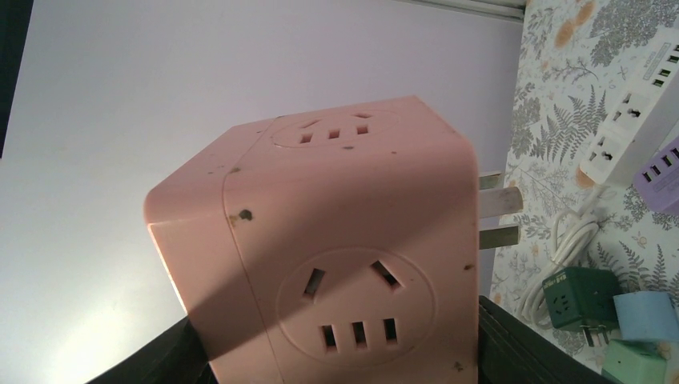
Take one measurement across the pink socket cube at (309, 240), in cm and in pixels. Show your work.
Real span ≈ 5.8 cm
Edge pixels: (154, 240), (478, 240)
Span in the image = 478 − 154 = 324 px
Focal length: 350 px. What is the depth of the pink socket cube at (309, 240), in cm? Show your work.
Depth = focal length × real span ÷ span in the image = 350 × 5.8 ÷ 324 = 6.3 cm
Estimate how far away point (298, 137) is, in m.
0.080
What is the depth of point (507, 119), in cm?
69.9
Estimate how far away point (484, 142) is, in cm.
69.6
